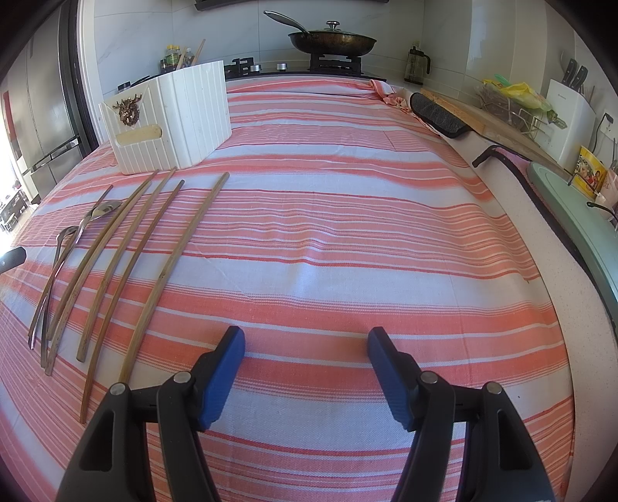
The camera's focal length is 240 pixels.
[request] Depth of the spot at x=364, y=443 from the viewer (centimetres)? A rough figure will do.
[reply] 8
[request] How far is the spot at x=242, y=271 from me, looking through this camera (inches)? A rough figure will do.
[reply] 6
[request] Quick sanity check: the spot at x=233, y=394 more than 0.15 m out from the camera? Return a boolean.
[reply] false
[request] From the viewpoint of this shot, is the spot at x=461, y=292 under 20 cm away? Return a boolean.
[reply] true
